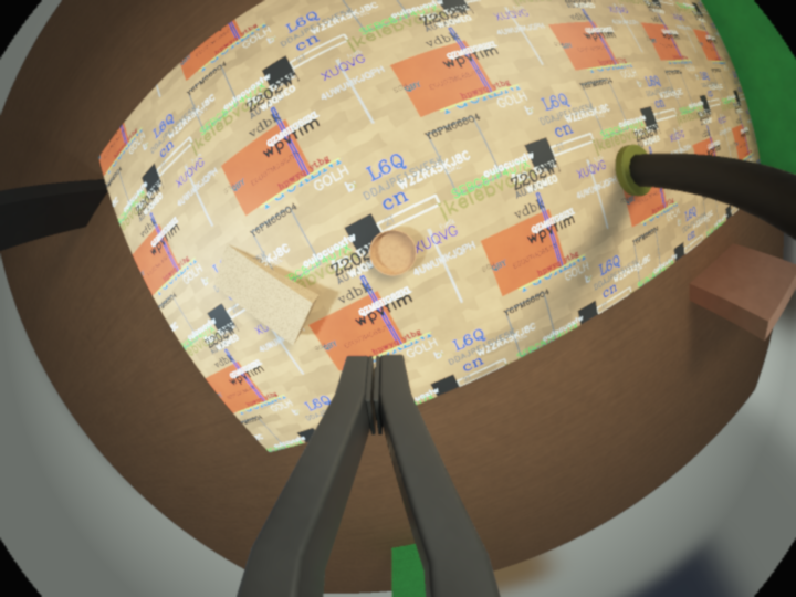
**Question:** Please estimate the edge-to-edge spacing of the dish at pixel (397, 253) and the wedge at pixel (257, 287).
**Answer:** 9.5 cm.

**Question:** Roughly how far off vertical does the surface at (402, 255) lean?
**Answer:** 89 degrees.

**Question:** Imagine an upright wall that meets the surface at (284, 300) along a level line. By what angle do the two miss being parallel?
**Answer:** 78 degrees.

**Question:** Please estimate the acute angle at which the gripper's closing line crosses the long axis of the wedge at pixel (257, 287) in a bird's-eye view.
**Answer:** 32 degrees.

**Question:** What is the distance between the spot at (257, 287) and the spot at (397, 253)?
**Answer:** 21.1 cm.

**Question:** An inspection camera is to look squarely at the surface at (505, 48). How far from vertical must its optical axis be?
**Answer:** 0 degrees.

